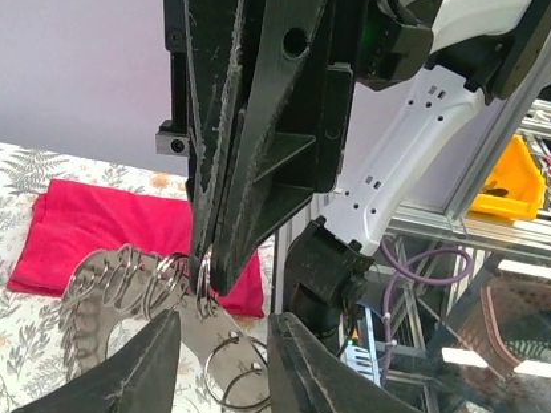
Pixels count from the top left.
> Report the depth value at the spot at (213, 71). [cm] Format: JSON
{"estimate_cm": 16.6}
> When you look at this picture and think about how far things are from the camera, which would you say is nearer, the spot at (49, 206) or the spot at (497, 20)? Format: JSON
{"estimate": "spot at (497, 20)"}
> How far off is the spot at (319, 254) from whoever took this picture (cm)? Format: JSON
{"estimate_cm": 55.2}
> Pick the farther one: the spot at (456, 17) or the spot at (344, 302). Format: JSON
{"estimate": "spot at (344, 302)"}
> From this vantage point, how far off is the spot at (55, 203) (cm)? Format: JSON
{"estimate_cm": 69.1}
